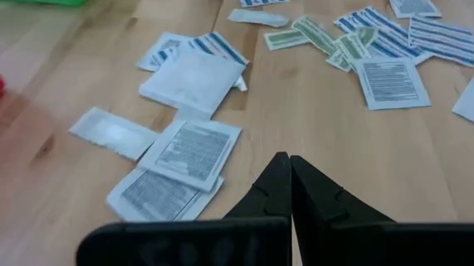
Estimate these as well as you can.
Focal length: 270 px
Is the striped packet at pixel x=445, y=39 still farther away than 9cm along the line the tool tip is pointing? Yes
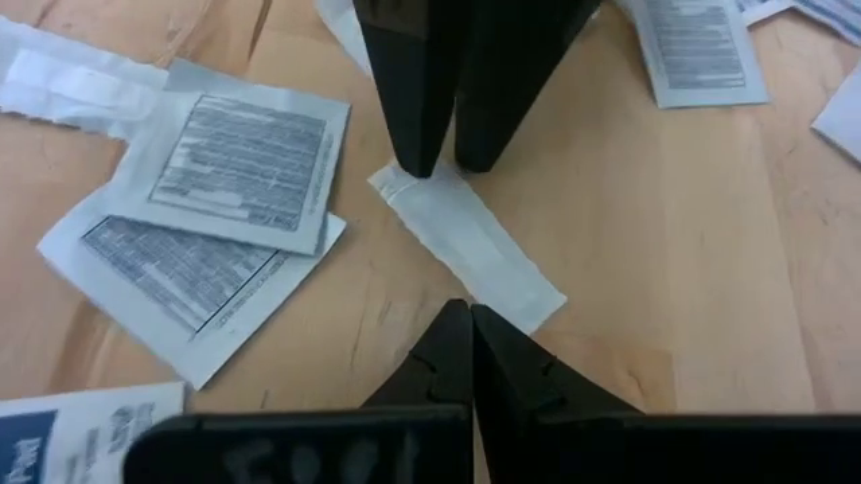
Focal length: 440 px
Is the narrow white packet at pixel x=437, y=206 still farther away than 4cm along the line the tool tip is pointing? No
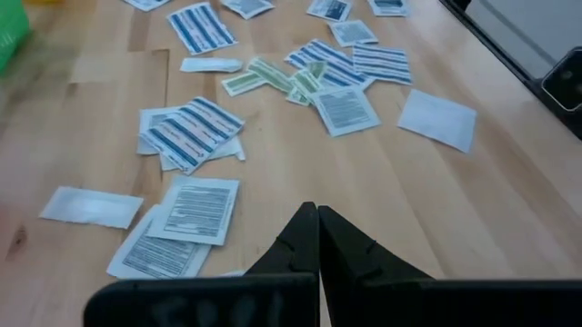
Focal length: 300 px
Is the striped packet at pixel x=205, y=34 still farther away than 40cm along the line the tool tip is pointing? No
